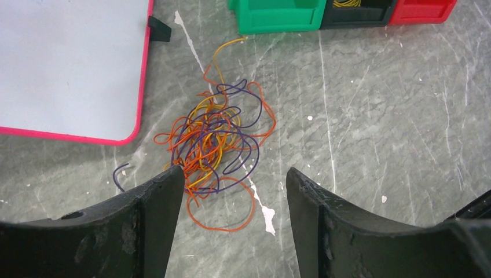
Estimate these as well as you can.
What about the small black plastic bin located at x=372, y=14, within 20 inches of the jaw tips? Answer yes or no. yes
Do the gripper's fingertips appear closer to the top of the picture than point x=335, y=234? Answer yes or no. yes
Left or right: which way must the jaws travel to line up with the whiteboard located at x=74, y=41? left
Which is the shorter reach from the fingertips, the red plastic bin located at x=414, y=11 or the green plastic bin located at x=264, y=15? green plastic bin
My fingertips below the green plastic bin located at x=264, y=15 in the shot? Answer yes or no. yes
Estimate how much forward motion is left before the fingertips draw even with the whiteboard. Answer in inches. 5.7
